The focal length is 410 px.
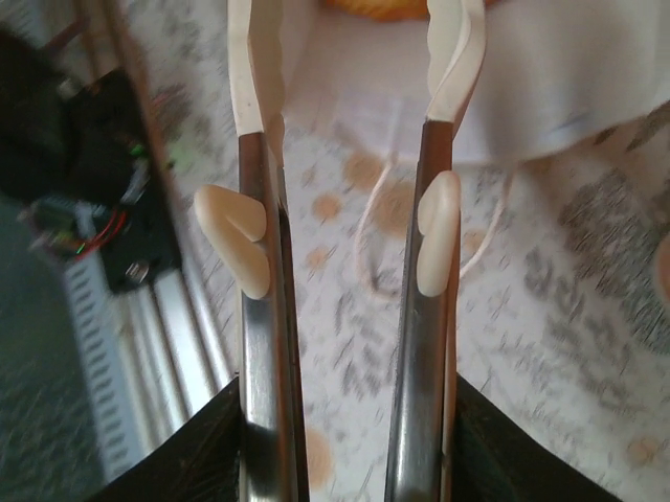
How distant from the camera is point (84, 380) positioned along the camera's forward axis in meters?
0.333

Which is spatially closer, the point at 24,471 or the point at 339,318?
the point at 339,318

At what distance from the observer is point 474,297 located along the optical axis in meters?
0.255

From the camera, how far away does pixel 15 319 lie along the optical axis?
1.205ft

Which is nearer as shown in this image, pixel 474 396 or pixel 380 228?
pixel 474 396

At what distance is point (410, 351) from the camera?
7.6 cm

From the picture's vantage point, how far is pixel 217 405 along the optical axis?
79mm

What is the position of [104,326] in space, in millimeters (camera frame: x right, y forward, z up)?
(-193, 335, -60)

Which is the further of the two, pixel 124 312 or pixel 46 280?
pixel 46 280

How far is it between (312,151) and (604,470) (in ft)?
0.885

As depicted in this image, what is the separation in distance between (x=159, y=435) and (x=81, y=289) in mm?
145

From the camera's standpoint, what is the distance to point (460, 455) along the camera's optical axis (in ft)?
0.257

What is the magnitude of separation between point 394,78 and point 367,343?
18.8cm

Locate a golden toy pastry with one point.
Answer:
[383, 6]

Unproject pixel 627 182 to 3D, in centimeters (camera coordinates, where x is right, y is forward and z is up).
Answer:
(17.2, 23.8, 4.3)

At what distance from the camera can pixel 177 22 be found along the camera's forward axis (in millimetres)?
368

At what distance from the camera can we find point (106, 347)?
33.2 centimetres

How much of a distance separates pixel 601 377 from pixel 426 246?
0.212m
